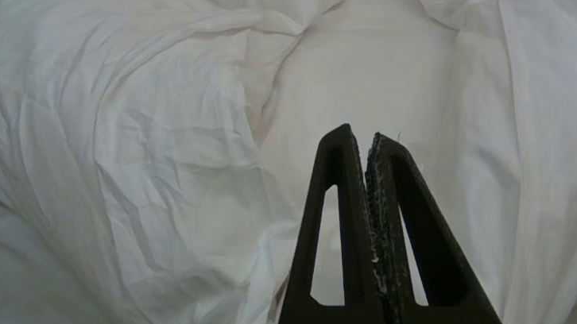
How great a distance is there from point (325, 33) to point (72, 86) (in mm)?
260

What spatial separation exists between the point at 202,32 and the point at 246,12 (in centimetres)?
7.5

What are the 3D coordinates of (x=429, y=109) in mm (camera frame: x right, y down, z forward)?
(112, -41, 400)

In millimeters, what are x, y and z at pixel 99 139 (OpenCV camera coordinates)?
(-126, -15, 356)

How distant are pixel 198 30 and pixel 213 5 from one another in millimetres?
200

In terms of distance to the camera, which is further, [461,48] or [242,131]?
[461,48]

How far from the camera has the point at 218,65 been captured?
1.202 feet

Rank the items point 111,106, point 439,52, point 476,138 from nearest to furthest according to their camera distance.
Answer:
point 476,138 < point 111,106 < point 439,52

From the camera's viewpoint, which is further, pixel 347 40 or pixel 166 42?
pixel 347 40

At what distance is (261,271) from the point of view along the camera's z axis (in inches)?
12.95

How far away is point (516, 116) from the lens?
0.31m

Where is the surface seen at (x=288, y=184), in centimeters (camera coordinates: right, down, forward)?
(0.0, 1.8, 39.2)

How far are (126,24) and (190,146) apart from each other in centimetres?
17.2

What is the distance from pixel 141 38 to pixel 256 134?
118 millimetres

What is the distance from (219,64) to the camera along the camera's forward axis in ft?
1.21

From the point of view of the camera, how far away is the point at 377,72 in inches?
17.78

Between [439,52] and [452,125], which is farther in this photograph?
[439,52]

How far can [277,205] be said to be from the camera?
1.118ft

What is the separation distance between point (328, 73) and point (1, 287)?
38.6 cm

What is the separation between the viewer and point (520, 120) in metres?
0.31

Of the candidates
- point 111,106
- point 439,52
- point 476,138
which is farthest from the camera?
point 439,52

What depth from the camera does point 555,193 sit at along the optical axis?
11.28 inches

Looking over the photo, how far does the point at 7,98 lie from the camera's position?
1.353ft
